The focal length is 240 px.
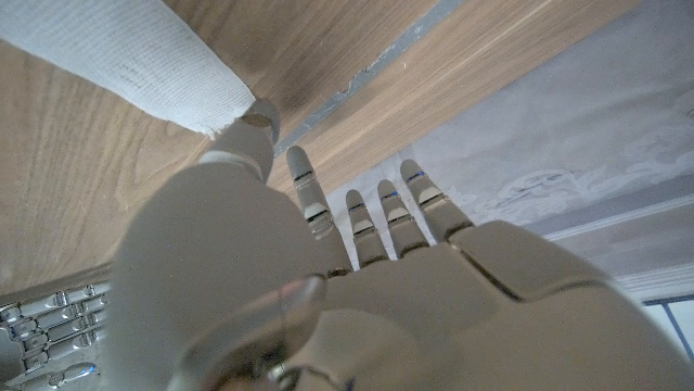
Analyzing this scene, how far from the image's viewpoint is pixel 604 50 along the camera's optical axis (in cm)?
31.6

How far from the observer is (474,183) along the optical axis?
14.93 inches

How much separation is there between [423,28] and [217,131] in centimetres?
16.8

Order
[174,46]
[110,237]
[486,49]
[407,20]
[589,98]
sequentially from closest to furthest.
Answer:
[174,46]
[407,20]
[486,49]
[110,237]
[589,98]

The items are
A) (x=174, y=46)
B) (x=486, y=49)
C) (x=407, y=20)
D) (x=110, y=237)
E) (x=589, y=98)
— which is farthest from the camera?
(x=589, y=98)

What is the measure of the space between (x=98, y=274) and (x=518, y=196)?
654 millimetres

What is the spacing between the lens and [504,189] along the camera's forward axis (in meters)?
0.361

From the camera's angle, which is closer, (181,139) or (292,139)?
(181,139)

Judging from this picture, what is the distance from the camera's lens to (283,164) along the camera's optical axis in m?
0.294

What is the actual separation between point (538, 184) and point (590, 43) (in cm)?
17.9

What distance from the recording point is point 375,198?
1.528 feet

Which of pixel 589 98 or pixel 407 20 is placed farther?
pixel 589 98

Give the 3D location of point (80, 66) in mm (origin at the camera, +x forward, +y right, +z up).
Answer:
(106, -115, 55)

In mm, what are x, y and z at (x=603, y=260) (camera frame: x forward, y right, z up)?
(297, 322, -66)

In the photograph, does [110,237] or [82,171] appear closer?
[82,171]

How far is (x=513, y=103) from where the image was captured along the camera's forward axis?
0.362 metres

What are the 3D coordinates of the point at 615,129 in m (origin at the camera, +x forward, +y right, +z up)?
(0.307, 0.348, 0.084)

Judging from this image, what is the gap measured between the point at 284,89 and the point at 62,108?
0.116 m

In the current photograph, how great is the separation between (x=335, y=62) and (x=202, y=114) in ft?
0.318

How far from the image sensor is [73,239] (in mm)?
246

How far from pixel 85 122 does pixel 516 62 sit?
0.416 m

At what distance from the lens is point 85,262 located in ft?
1.028

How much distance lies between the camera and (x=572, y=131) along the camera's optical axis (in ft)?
1.075
